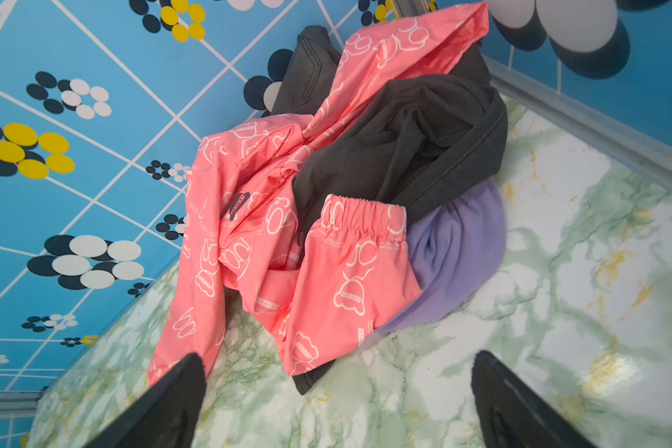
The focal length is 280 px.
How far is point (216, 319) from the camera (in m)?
0.366
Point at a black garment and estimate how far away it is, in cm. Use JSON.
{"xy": [314, 58], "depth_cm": 41.6}
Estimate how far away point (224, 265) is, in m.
0.337
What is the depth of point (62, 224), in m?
0.500
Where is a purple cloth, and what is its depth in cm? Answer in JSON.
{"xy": [457, 240], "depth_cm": 24.9}
